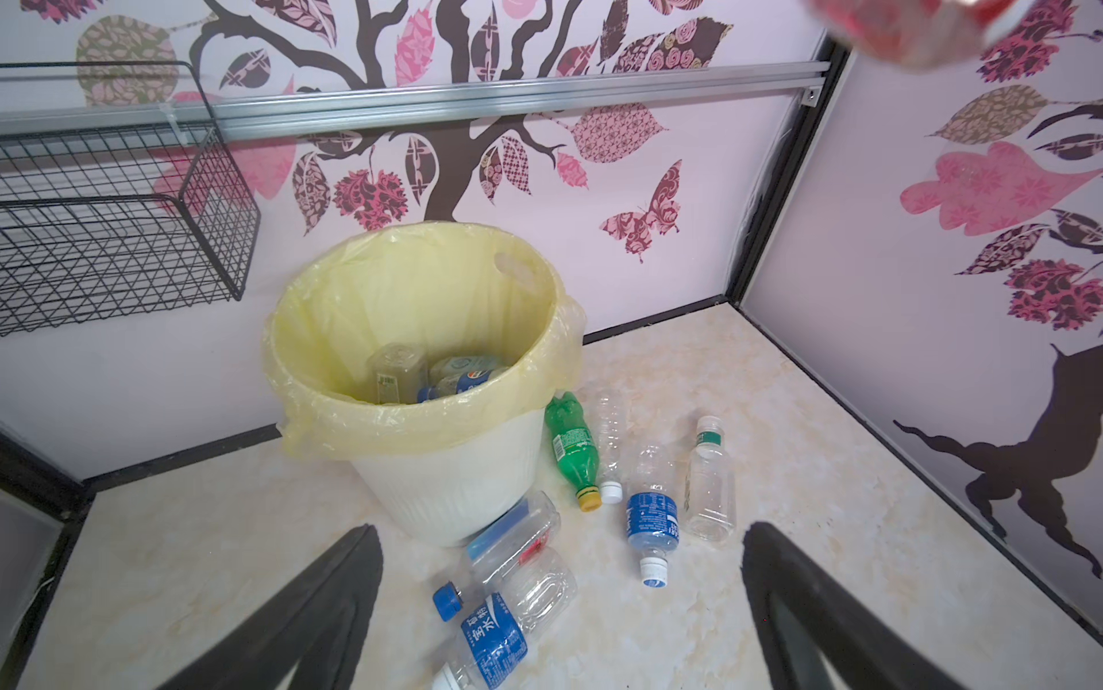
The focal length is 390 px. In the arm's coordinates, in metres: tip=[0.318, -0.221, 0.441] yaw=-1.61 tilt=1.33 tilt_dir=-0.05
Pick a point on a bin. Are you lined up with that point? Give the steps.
Bin: at (407, 373)
Going straight down, the gripper lands: below the picture
Gap right in the picture ≈ -0.176 m
Gap up in the picture ≈ 0.299 m
Picture right, in the arm's axes = (cos(yaw), sin(yaw)) = (cos(-1.61), sin(-1.61)) = (-0.039, -0.999)
Picture up, in the arm's axes = (-sin(yaw), cos(yaw)) = (0.999, -0.039)
Move = gap right * picture right + gap up * picture up = -0.176 * (-0.039, -0.999) + 0.299 * (0.999, -0.039) = (0.306, 0.164) m
New position = tip + move = (0.318, -0.221) + (0.306, 0.164) = (0.624, -0.057) m
Length of the move = sqrt(0.306^2 + 0.164^2) = 0.347 m
Lined up (within 0.02 m)? 0.347 >= 0.02, so no
